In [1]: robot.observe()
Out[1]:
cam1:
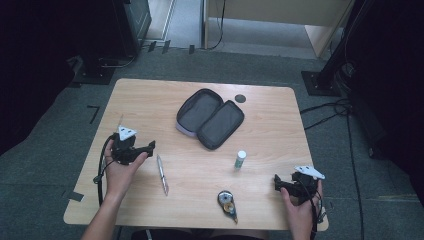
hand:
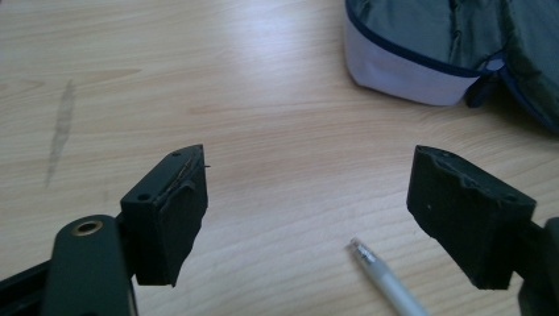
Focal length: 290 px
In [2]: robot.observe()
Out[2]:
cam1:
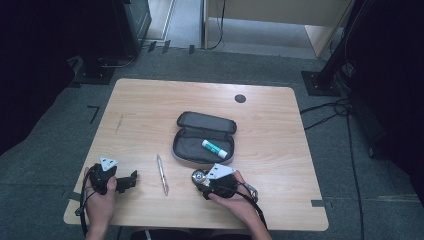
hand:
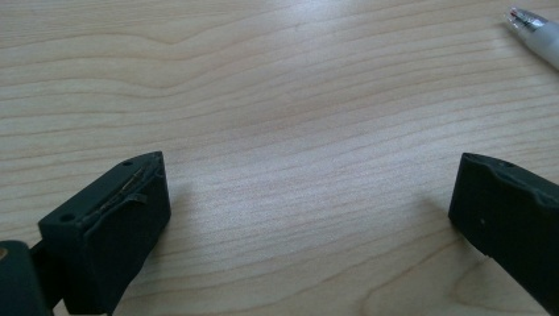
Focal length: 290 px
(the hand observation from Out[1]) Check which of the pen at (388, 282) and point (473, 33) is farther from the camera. point (473, 33)
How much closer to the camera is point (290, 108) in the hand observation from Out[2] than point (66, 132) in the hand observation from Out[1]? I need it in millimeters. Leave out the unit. 83
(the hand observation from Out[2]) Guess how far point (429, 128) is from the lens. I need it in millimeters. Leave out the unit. 107
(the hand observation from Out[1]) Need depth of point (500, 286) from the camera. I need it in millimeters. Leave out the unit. 69
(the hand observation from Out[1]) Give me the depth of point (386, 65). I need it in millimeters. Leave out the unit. 205
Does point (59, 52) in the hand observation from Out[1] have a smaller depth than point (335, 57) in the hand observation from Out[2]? nope
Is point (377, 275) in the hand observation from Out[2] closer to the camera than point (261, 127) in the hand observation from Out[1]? yep
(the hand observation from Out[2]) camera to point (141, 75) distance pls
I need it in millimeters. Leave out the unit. 119
